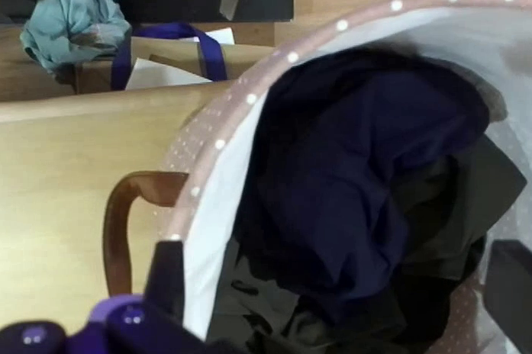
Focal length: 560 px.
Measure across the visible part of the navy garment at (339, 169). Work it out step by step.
Real size ≈ 21.3 cm
Endpoints: (273, 277), (409, 58)
Size in pixels = √((409 - 273)² + (277 - 58)²) = 258 px
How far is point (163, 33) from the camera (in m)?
0.954
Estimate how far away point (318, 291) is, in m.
0.461
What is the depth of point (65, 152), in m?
0.718
